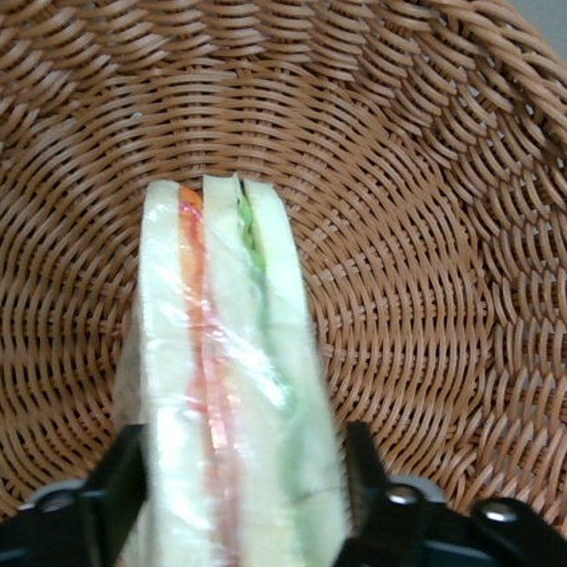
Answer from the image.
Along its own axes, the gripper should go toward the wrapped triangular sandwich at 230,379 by 0.2 cm left and 2.2 cm up.
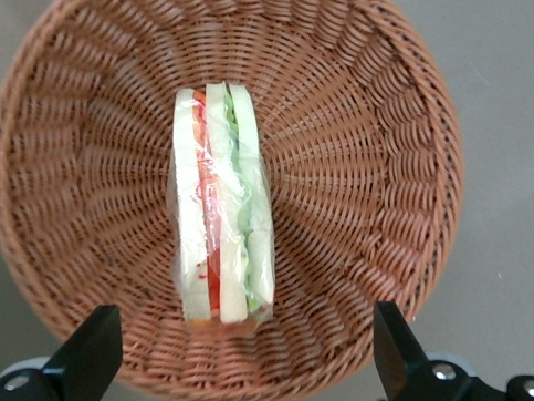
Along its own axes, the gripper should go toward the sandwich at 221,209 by 1.4 cm left and 1.6 cm up.
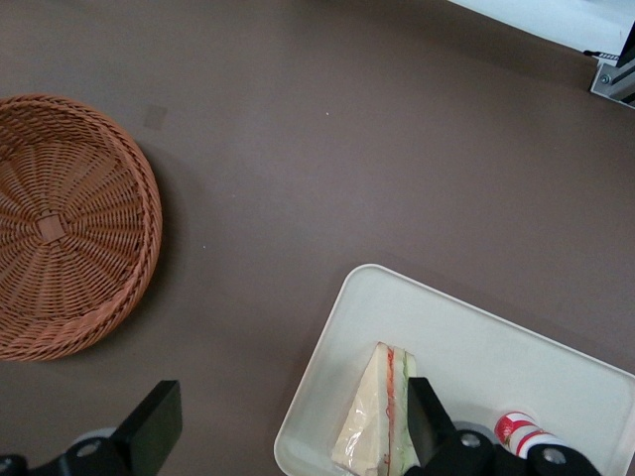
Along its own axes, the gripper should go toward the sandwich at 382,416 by 8.4 cm right and 18.5 cm down.
